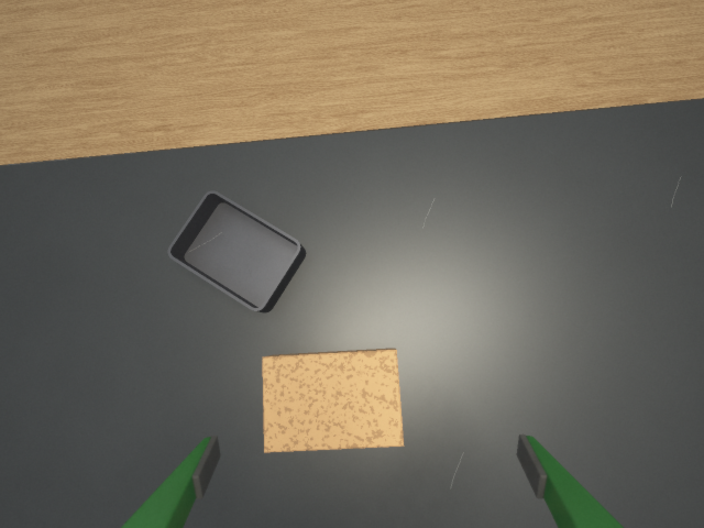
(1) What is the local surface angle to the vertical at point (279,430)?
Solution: ~90 deg
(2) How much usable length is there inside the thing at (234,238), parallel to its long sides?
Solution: ~65 mm
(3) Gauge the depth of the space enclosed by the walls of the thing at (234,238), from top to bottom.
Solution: ~18 mm
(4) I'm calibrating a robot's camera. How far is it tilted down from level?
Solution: ~80 deg
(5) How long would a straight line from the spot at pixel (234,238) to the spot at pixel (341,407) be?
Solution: ~124 mm
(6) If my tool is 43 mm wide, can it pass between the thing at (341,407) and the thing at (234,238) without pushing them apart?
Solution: no
